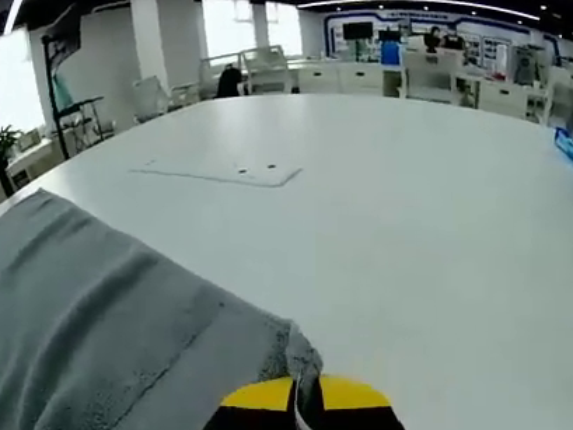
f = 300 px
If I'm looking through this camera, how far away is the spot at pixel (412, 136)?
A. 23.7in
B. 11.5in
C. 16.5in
C.
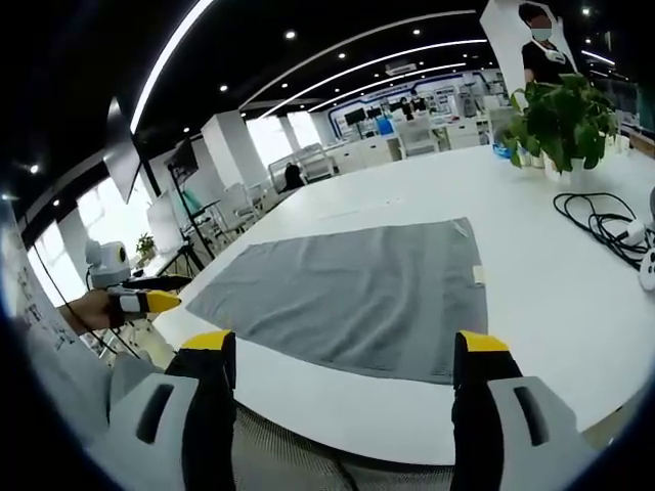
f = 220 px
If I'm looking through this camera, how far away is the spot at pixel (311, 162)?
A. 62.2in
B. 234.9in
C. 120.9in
C.
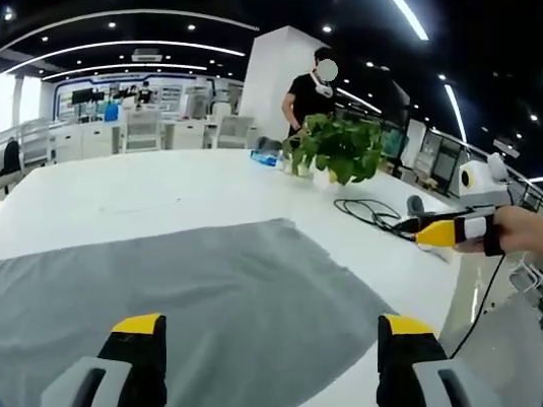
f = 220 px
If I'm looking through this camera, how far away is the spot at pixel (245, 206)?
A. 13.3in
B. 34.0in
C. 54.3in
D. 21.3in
D.
